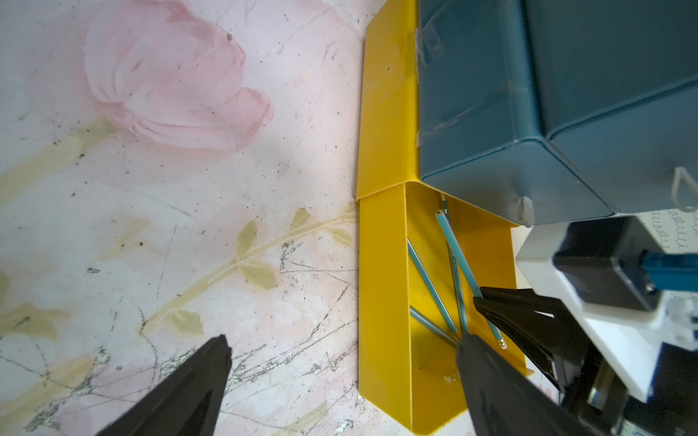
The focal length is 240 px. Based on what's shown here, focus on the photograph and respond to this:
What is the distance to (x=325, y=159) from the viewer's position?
0.23 metres

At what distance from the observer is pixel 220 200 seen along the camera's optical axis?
17.3cm

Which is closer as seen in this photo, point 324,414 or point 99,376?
point 99,376

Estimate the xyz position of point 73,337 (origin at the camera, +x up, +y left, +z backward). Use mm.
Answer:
(-59, 136, -123)

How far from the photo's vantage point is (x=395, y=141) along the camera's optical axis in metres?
0.20

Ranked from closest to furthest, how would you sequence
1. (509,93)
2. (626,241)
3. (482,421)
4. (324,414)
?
1. (482,421)
2. (626,241)
3. (509,93)
4. (324,414)

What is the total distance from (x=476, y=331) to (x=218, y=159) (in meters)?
0.33

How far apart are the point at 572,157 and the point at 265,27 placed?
248 millimetres

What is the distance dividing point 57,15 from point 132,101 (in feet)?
0.18

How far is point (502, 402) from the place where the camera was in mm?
72

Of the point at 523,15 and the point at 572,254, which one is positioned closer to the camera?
the point at 572,254

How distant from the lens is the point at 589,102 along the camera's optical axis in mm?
111

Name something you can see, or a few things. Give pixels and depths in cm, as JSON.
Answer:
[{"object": "bench", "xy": [151, 226], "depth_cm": 14.8}]

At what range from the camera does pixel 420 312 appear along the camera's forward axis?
10.45 inches

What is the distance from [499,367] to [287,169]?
18.1cm

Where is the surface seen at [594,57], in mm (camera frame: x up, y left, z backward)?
(67, -116, -113)

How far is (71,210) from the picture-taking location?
0.426 feet

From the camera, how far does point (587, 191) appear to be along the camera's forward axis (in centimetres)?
17.8
